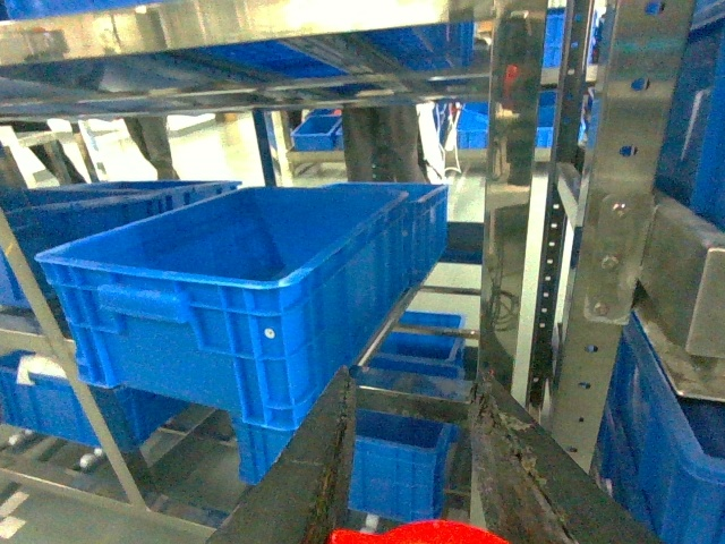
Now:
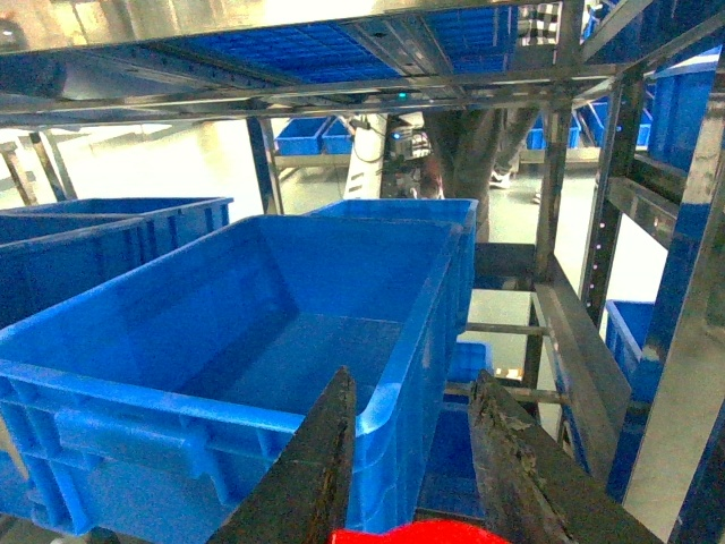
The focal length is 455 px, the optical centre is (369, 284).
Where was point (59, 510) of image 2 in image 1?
[97, 369]
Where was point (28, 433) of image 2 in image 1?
[79, 308]
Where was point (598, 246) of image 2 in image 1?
[553, 225]
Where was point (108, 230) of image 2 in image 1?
[133, 199]
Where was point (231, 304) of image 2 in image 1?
[228, 255]
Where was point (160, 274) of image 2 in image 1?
[171, 222]
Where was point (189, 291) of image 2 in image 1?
[194, 239]
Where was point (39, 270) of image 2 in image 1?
[80, 226]
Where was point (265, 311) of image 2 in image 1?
[257, 265]
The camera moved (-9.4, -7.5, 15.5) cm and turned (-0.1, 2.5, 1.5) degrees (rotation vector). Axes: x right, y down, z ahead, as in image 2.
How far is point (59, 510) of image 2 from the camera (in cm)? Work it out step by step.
Same point in image 1: (97, 369)
Lens distortion: small
Corrected for the turn = (97, 369) rotated by (0.1, -2.5, -1.5) degrees = (72, 378)
Parallax in y = 378 - 510 = -132 px
Pixels from centre = 378 - 284 = 94 px
Depth = (focal length * move down - pixels from centre * move ahead) / parallax = (455 * (-7.5) - 94 * 15.5) / (-132) = (-3412.5 - 1457) / (-132) = -4869.5 / (-132) = 36.9 cm
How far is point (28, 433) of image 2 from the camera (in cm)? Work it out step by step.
Same point in image 1: (79, 308)
Lens distortion: small
Corrected for the turn = (79, 308) rotated by (0.1, -2.5, -1.5) degrees = (51, 316)
Parallax in y = 316 - 433 = -117 px
Pixels from centre = 316 - 284 = 32 px
Depth = (focal length * move down - pixels from centre * move ahead) / parallax = (455 * (-7.5) - 32 * 15.5) / (-117) = (-3412.5 - 496) / (-117) = -3908.5 / (-117) = 33.4 cm
